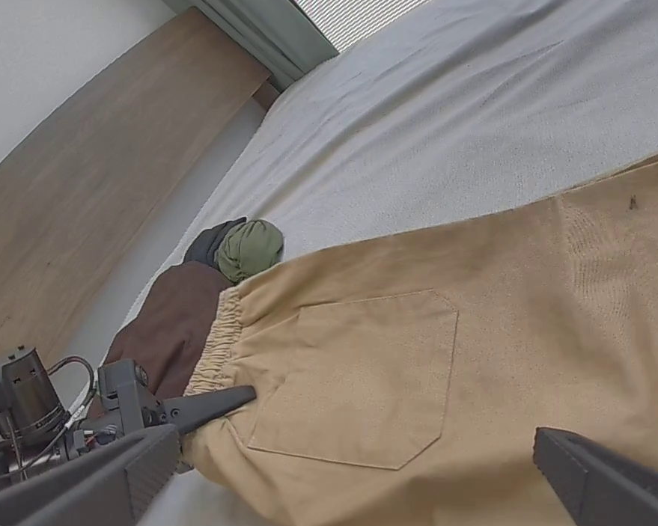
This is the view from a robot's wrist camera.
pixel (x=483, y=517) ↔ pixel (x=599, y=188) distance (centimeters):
19.8
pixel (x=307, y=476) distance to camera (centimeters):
21.6
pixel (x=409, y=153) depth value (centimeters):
44.8
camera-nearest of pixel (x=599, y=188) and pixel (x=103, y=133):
pixel (x=599, y=188)
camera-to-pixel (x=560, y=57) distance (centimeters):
34.3
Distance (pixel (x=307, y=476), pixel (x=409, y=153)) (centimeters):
36.3
